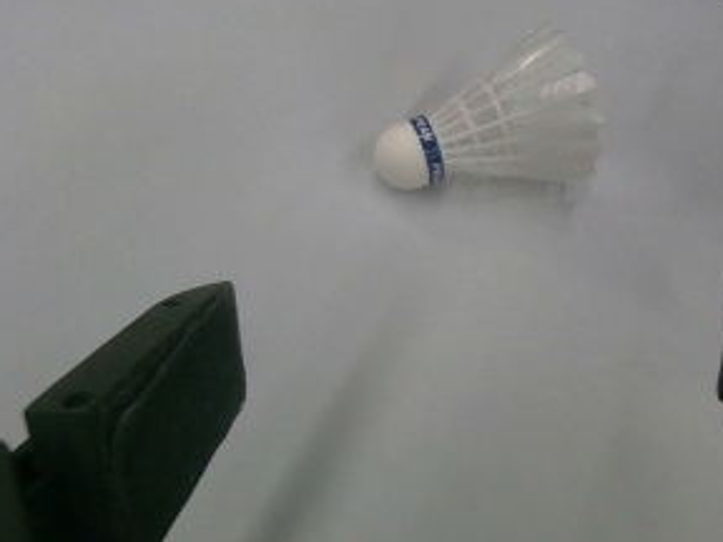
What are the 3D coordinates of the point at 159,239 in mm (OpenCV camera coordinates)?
(-67, -11, 193)

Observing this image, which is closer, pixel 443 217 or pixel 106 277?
pixel 106 277

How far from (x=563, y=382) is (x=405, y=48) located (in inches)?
6.74

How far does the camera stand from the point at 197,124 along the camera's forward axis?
219 millimetres

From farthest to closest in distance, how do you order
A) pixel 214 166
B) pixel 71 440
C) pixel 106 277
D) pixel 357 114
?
pixel 357 114
pixel 214 166
pixel 106 277
pixel 71 440

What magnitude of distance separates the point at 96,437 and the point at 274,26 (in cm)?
23.0

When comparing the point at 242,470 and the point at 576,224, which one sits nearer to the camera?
the point at 242,470

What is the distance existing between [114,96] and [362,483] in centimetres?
17.1

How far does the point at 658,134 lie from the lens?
0.255 meters

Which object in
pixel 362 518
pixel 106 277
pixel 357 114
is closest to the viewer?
pixel 362 518

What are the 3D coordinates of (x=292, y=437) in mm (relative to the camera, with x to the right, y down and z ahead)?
(-20, 50, 165)

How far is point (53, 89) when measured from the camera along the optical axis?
0.218 metres

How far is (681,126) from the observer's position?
0.260 metres

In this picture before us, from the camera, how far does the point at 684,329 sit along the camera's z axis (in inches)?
7.90

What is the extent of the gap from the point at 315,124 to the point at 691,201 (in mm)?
173

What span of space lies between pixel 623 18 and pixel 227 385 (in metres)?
0.321

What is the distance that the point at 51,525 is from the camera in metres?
0.066

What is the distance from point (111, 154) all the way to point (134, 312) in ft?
0.212

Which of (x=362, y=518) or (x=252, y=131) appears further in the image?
(x=252, y=131)

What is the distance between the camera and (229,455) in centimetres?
16.1

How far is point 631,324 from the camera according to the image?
0.652ft

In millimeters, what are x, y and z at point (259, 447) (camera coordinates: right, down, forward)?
(-29, 52, 163)

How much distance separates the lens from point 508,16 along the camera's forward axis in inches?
11.23
